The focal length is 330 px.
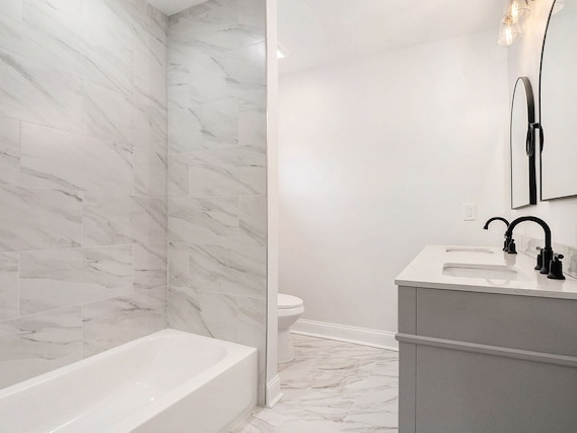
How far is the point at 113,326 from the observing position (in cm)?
186

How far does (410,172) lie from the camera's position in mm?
2737

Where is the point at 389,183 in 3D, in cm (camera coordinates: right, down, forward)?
(85, -28, 280)

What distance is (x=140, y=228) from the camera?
2027 millimetres

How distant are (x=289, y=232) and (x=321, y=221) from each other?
1.17 ft

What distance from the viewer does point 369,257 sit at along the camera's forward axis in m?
2.87

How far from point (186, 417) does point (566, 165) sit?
6.14 ft

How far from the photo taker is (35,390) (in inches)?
57.4

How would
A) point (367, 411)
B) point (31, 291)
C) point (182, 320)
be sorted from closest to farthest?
point (31, 291) < point (367, 411) < point (182, 320)

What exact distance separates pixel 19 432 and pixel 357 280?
2.32 m

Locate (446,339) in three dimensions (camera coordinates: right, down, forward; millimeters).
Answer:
(549, 426, 1161)

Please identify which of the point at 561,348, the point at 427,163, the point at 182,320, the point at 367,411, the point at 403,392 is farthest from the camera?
the point at 427,163

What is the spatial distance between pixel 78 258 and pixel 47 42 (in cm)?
104

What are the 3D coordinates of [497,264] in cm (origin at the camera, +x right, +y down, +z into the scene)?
(102, 23, 163)

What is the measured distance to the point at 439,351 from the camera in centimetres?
117

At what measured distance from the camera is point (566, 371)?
101cm

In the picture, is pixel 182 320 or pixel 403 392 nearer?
pixel 403 392

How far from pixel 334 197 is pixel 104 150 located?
1859mm

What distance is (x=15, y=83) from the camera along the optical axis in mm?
1463

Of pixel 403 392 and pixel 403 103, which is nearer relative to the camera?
pixel 403 392

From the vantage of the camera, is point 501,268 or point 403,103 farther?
point 403,103

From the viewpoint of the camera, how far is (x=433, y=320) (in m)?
1.18

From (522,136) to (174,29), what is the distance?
2.29 m
